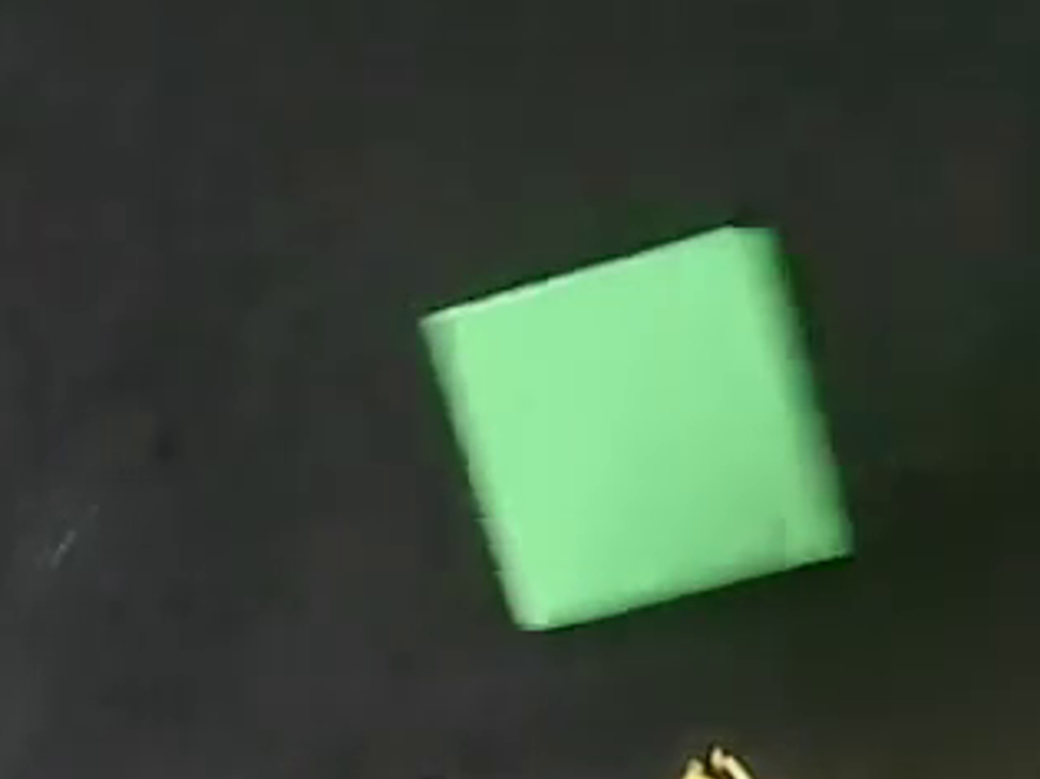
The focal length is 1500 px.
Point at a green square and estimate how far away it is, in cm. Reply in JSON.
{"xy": [642, 427], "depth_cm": 15.5}
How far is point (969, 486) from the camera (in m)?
0.166
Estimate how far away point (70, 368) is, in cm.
16.4
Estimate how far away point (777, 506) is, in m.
0.156
